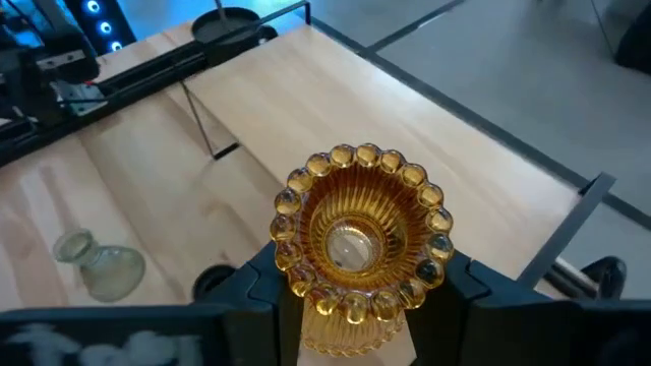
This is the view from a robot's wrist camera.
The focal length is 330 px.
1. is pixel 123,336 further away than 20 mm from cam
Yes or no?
yes
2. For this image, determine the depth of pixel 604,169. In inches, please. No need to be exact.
60 in
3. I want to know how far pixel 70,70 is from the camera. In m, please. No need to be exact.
0.38 m
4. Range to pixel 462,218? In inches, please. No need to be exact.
11 in
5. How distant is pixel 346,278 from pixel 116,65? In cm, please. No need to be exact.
74 cm
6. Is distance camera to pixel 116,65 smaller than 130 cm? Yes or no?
yes
